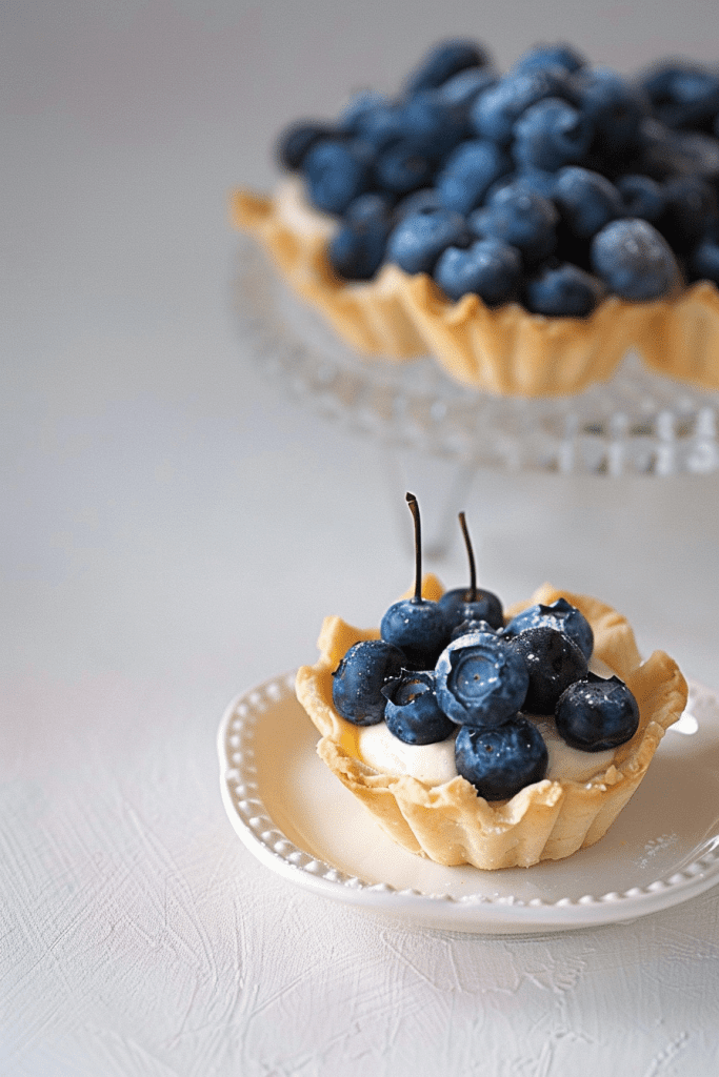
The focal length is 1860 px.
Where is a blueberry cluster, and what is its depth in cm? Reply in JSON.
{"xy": [485, 685], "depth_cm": 31.7}
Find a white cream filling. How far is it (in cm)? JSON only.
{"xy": [444, 753], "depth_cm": 32.7}
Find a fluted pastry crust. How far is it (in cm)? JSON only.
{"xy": [530, 809], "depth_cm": 31.7}
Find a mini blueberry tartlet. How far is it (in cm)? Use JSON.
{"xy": [500, 751], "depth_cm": 31.9}
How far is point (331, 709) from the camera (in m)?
0.340
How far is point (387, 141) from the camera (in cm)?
48.1
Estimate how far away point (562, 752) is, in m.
0.327
